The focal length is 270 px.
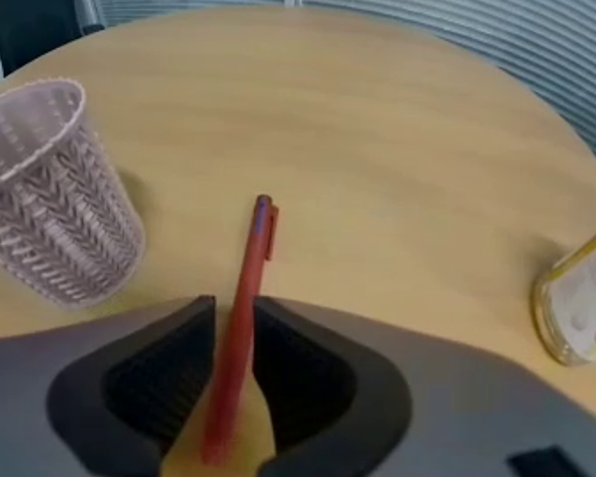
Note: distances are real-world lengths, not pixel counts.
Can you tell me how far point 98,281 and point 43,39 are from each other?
1.419 m

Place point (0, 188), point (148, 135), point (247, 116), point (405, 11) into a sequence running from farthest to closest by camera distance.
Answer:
1. point (405, 11)
2. point (247, 116)
3. point (148, 135)
4. point (0, 188)

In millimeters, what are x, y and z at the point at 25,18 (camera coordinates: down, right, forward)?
(-892, -1149, 499)

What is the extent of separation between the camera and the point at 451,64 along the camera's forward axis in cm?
36.5

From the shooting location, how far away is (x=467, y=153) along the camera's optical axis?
232mm

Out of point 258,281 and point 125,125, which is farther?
point 125,125

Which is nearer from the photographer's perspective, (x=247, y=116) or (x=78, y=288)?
(x=78, y=288)

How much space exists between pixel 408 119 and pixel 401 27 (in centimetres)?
42.0

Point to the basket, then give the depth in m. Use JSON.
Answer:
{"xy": [32, 194], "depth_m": 0.063}

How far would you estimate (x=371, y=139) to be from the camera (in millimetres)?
228

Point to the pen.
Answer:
(238,318)

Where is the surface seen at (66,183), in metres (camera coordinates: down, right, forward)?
(-0.016, -0.085, 0.075)

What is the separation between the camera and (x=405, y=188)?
0.199 meters

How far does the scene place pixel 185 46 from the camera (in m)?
0.324

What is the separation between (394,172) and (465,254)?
0.077 meters

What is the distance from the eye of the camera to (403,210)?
0.188 metres

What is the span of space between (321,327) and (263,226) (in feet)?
0.274

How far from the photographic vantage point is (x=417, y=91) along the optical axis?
11.48 inches

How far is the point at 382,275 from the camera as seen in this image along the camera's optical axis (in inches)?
6.29
